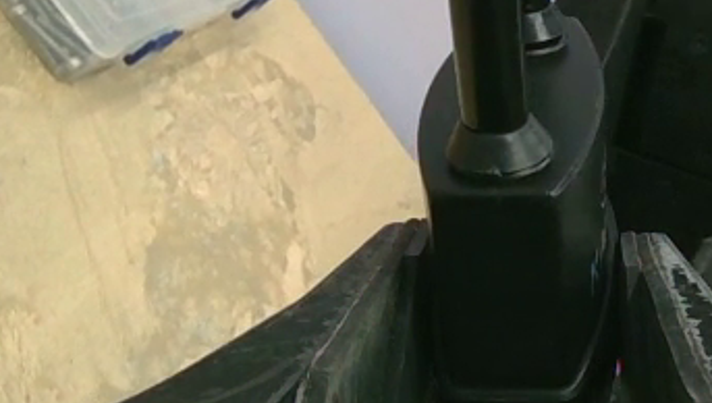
Query: Give an estimate of the distance between the spot at pixel [212, 21] and the spot at pixel [185, 289]. Use mm. Roughly is fine. Digits only.
Result: 180
Query: In three-dimensional space, how far apart are the spot at pixel [1, 308] and the spot at pixel [457, 217], in mm? Roughly is fine. Digits only.
Result: 348
Query: How far does the camera sit from the spot at pixel [540, 100], in mm? Roughly is fine. Digits only.
Result: 114
Query: How far away does the spot at pixel [185, 289] sit from the point where this was shot, in mm? Roughly is fine. Digits only.
Result: 501
Query: Who's closer to the camera, the spot at pixel [688, 144] or the spot at pixel [212, 21]?
Result: spot at pixel [688, 144]
Query: Range to the spot at pixel [1, 308], in mm? Roughly is fine. Digits only.
Result: 420
Query: What's the camera-distance offset of the spot at pixel [650, 202] beyond the spot at pixel [457, 217], in mm? Roughly is fine. Digits only.
Result: 99
